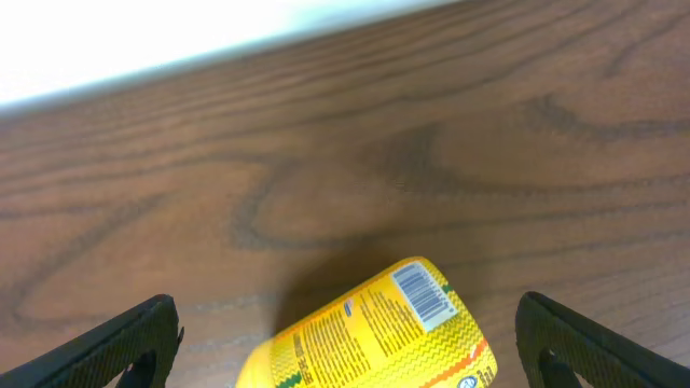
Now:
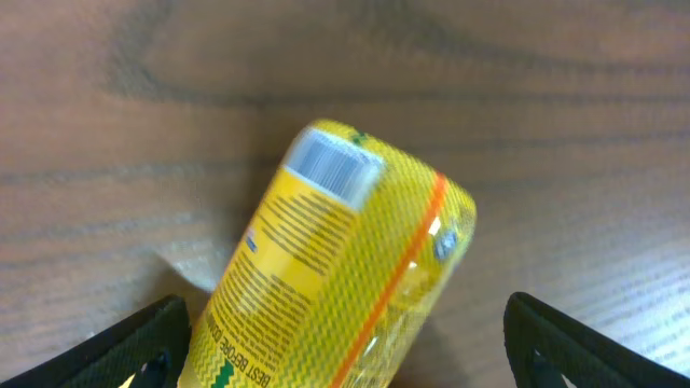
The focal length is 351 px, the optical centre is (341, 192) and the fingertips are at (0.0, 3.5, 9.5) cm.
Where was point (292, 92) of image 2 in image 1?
[351, 234]
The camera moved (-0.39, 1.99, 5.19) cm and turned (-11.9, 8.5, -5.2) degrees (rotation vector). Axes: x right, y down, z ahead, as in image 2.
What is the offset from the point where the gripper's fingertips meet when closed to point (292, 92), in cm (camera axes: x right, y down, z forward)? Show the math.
In image 1: (351, 234)
Lens distortion: small
With the camera's turn undone = (351, 234) rotated by (11.9, -8.5, 5.2) degrees = (298, 159)
Shift in y = 159 - 92 = 67 px
Pixels from centre = 159 - 192 = -33 px
Depth = (focal length * move down - pixels from centre * move ahead) / shift = (351 * 1.99 - (-33) * 5.19) / 67 = (698.49 - (-171.27)) / 67 = 869.76 / 67 = 13.0 cm
Right of the camera = (x - centre x) * depth / focal length = (292 - 341) * 13.0 / 351 = -1.8 cm
Down from the camera = (y - centre y) * depth / focal length = (92 - 192) * 13.0 / 351 = -3.7 cm
From the fingertips = (right, down, depth) - fingertips = (-1.8, -3.7, 13.0) - (0.0, 3.5, 9.5) = (-1.8, -7.2, 3.5) cm
Would closing now pinch that exact spot? no
